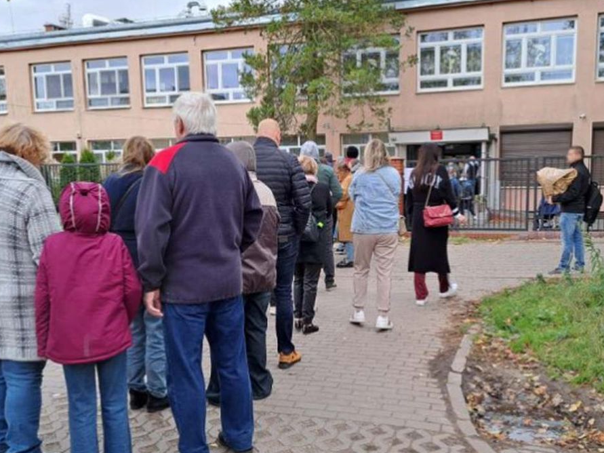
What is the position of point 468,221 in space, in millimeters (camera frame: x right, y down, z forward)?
(4098, -129, 14406)

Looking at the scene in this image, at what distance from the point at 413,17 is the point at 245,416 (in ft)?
65.3

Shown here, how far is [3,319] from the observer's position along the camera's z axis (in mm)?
3178

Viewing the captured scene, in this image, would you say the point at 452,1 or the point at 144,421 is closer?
the point at 144,421

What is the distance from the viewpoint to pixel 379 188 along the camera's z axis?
612cm

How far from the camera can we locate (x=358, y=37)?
60.9 feet

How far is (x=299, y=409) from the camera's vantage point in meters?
4.34

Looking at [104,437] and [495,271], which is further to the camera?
[495,271]

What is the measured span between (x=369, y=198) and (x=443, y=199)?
1332 millimetres

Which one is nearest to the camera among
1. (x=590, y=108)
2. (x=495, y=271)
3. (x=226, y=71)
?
(x=495, y=271)

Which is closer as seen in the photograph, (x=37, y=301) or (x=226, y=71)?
(x=37, y=301)

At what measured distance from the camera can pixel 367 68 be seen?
61.5 ft

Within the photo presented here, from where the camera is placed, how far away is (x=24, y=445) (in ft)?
10.8

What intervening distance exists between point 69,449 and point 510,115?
63.8 feet

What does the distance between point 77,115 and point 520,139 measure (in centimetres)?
1868

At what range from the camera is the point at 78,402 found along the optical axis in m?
3.12

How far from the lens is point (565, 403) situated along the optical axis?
4.52m

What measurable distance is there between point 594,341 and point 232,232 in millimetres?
3522

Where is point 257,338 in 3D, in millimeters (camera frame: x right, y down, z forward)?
(-337, 837, 4322)

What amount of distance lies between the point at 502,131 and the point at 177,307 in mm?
19333

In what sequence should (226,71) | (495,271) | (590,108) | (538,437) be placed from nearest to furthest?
(538,437)
(495,271)
(590,108)
(226,71)

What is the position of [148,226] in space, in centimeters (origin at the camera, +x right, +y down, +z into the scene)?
(-83, 0, 309)

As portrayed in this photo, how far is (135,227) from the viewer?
363cm
